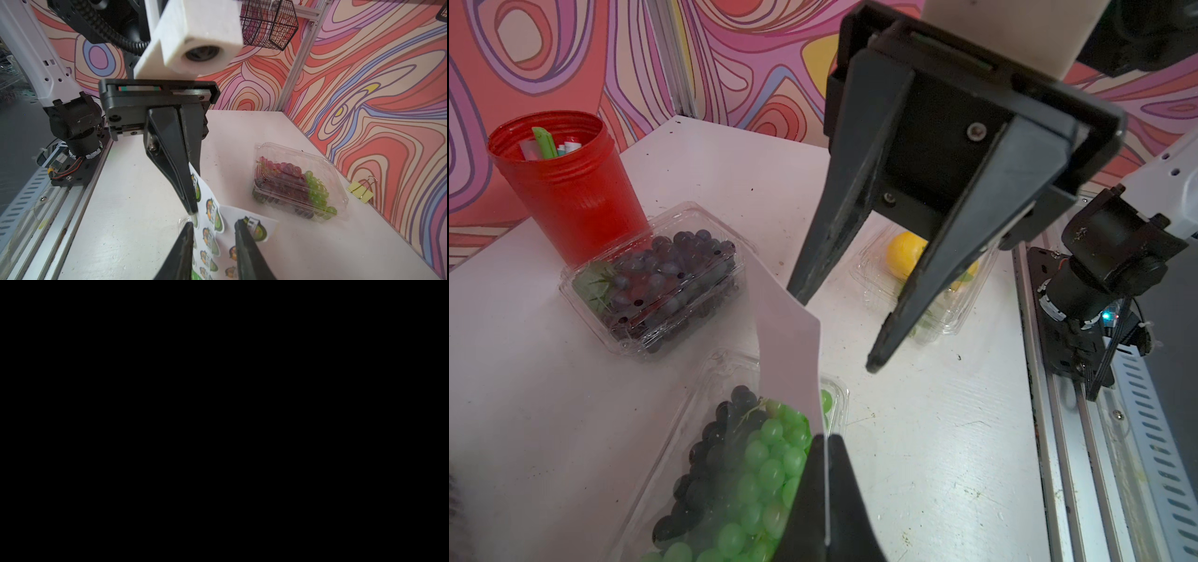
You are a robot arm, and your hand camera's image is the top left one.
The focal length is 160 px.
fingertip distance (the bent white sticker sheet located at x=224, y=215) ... 0.3 inches
